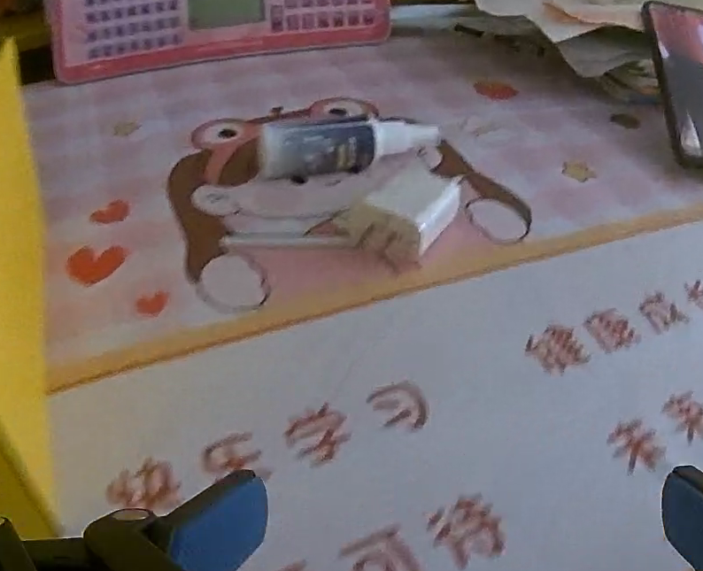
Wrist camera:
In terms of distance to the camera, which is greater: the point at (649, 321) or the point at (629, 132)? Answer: the point at (629, 132)
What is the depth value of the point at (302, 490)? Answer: 24.7 centimetres
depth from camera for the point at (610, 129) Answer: 50.5 centimetres
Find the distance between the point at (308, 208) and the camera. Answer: 39.2 centimetres
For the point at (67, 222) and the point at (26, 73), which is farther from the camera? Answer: the point at (26, 73)
